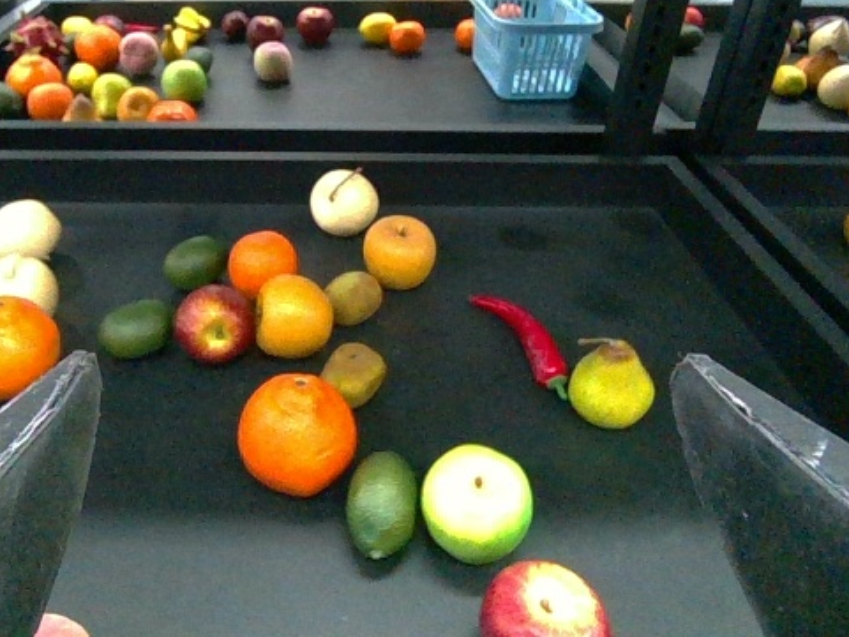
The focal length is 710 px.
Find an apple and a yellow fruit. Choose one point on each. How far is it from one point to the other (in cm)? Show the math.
Apple: at (214, 322), depth ~ 71.8 cm
Yellow fruit: at (292, 313), depth ~ 71.6 cm
Gap in the image plane ~ 8.0 cm
Depth gap = 71.8 - 71.6 = 0.2 cm
Straight-line distance = sqrt(gap in the image plane**2 + depth gap**2) = sqrt(8.0**2 + 0.2**2) = 8.0 cm
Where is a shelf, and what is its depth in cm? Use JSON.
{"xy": [747, 233], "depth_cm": 83.2}
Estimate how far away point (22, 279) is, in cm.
75.8
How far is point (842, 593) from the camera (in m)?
0.07
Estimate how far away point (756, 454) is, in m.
0.08
